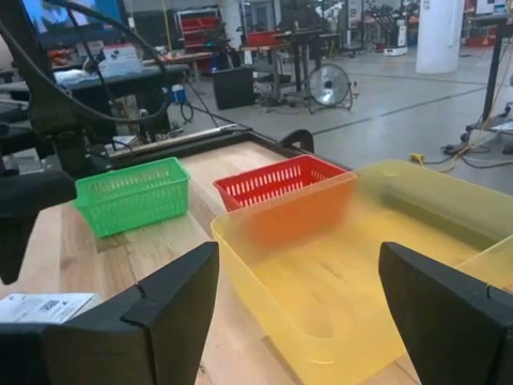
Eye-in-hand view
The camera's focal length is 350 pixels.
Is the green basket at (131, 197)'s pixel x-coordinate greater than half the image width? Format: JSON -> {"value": "no"}
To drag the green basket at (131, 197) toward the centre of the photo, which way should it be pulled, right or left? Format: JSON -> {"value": "right"}
